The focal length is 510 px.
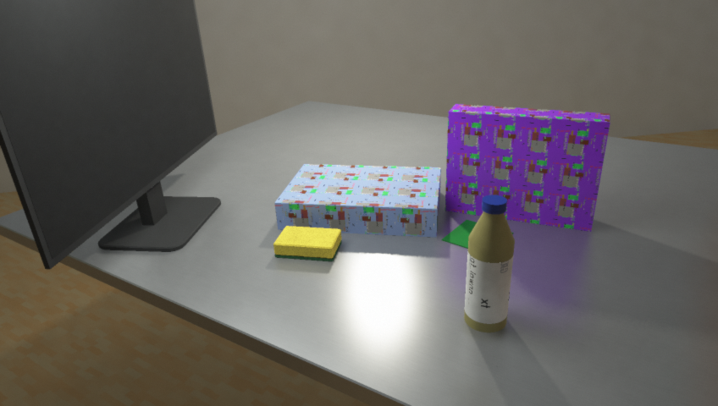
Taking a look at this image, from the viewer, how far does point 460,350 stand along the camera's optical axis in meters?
0.653

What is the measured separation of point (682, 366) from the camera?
0.611 m

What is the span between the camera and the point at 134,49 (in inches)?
35.36

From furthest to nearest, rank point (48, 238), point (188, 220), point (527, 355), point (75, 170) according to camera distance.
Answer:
point (188, 220) > point (75, 170) > point (48, 238) > point (527, 355)

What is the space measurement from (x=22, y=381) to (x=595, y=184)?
76.70 inches

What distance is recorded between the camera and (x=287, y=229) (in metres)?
0.914

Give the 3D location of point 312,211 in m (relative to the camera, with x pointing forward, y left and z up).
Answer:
(0.943, 0.088, -0.015)

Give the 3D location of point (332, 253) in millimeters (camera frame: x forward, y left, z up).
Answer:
(855, 45, -85)

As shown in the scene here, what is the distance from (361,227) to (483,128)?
11.26 inches

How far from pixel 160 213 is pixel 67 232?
0.909ft

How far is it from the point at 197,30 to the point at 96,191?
504 millimetres

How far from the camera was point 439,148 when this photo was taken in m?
1.357

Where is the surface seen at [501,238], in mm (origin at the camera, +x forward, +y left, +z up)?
(627, -177, -44)

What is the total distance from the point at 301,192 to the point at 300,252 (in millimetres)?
162

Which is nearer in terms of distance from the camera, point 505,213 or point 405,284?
point 405,284

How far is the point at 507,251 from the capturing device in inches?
24.88

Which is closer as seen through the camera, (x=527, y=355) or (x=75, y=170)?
(x=527, y=355)

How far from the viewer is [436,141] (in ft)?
4.621

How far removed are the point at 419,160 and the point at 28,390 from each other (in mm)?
1565

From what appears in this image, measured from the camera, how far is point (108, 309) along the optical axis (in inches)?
84.54

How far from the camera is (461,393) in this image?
58.8 centimetres

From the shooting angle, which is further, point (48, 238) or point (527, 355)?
point (48, 238)

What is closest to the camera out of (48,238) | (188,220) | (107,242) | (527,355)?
(527,355)
